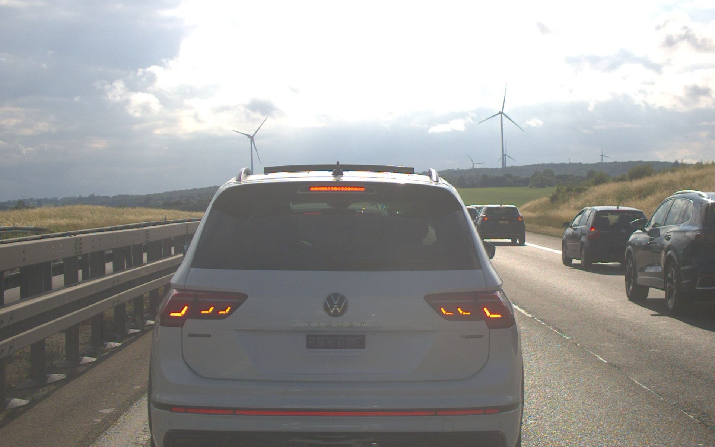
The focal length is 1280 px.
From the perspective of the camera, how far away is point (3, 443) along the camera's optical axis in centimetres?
836

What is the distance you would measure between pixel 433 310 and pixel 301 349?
60cm

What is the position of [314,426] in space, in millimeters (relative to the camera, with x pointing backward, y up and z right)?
(-5475, -885, -173)

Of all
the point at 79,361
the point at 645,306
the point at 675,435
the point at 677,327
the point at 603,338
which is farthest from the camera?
the point at 645,306

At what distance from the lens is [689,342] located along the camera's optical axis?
45.3 ft

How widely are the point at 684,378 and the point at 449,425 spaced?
594cm

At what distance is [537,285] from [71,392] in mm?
13565

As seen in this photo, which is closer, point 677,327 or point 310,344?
point 310,344

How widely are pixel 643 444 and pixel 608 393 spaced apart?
2035mm

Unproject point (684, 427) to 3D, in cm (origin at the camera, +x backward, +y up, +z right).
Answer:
(-863, -140, 223)

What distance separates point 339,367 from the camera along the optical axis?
18.2 feet

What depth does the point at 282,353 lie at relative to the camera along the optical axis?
5.37m

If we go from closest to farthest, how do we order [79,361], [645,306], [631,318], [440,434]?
[440,434]
[79,361]
[631,318]
[645,306]

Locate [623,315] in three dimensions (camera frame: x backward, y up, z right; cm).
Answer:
(-1703, -128, 358)

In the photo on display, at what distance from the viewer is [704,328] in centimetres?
1531

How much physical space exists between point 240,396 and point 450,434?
926 millimetres

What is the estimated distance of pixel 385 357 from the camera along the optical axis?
563 centimetres

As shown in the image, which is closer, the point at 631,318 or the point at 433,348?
the point at 433,348

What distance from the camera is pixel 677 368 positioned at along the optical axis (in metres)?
11.6

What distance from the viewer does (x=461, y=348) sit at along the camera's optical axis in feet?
18.4

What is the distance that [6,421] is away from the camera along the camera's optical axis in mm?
9290

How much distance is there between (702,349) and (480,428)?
26.7 ft

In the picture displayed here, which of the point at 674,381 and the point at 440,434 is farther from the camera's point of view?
the point at 674,381
